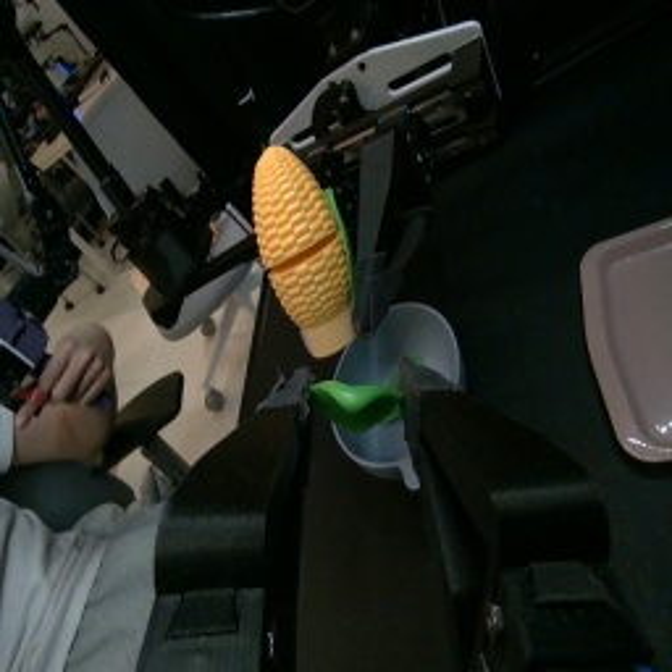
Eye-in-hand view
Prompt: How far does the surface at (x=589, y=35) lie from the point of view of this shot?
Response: Approx. 50.7cm.

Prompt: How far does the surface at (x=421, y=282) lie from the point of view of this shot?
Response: Approx. 46.2cm.

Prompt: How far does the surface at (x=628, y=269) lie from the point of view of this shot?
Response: Approx. 33.8cm.

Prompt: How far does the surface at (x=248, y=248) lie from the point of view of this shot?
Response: Approx. 68.7cm.

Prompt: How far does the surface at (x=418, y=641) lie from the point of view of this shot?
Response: Approx. 29.1cm.

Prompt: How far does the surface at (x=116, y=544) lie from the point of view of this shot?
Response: Approx. 71.1cm.

